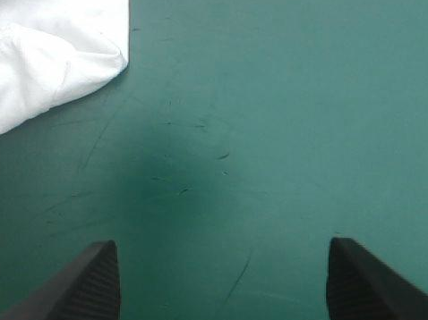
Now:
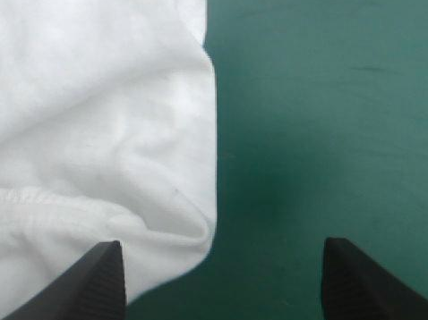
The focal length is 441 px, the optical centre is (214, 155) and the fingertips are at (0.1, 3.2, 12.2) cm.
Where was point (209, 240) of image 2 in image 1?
[121, 56]
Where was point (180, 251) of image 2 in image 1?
[99, 62]
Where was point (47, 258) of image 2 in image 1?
[26, 64]
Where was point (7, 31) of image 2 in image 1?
out of view
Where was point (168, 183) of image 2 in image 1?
[96, 30]
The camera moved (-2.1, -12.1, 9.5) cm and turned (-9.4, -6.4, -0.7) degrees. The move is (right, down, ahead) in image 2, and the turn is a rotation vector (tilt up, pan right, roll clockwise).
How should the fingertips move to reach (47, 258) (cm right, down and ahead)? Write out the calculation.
Same point in image 1: (26, 64)
Lens distortion: small
Corrected for the turn = (26, 64) rotated by (9.4, 6.4, 0.7) degrees = (76, -11)
Disparity in y = -11 - 258 = -269 px
Pixels from centre = -11 - 155 = -166 px
Depth = (focal length * move down - pixels from centre * move ahead) / disparity = (441 * (-12.1) - (-166) * 9.5) / (-269) = (-5336.1 - (-1577)) / (-269) = -3759.1 / (-269) = 14.0 cm
Right of the camera = (x - centre x) * depth / focal length = (47 - 214) * 14.0 / 441 = -5.3 cm
Down from the camera = (y - centre y) * depth / focal length = (258 - 155) * 14.0 / 441 = 3.3 cm
From the fingertips = (right, down, depth) - fingertips = (-5.3, 3.3, 14.0) - (0.1, 3.2, 12.2) = (-5.4, 0.1, 1.8) cm
Between the fingers? no
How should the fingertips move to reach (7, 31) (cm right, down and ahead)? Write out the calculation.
Same point in image 1: out of view, so can't triangulate
Estimated depth ≈ 14.0 cm
Right of the camera = (x - centre x) * depth / focal length = (7 - 214) * 14.0 / 441 = -6.6 cm
Down from the camera = (y - centre y) * depth / focal length = (31 - 155) * 14.0 / 441 = -3.9 cm
From the fingertips = (right, down, depth) - fingertips = (-6.6, -3.9, 14.0) - (0.1, 3.2, 12.2) = (-6.7, -7.1, 1.8) cm
Between the fingers? no
